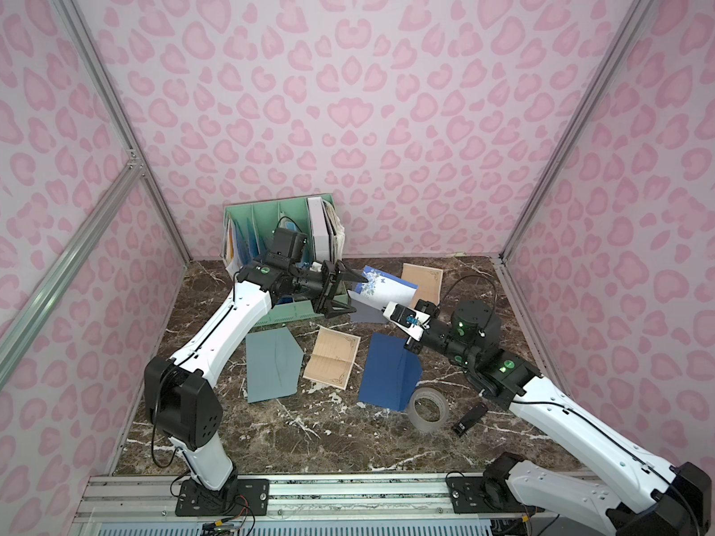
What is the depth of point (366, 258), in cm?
123.9
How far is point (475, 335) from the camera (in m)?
0.535
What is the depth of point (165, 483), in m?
0.782
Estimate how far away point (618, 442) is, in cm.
43.7
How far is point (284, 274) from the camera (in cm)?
60.5
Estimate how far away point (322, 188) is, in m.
1.060
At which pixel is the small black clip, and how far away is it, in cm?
(470, 420), 83.0 cm
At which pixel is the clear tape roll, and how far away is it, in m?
(427, 409), 0.879 m
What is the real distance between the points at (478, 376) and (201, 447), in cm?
44.2
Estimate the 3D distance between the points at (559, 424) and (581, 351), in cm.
59.5
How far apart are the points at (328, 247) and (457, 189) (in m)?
0.468
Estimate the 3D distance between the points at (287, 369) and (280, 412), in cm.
12.0
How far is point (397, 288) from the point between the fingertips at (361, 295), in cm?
8.2
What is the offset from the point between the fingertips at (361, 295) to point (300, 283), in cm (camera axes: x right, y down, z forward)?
-13.0, -2.5, -6.0
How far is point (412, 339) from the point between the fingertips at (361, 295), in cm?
16.4
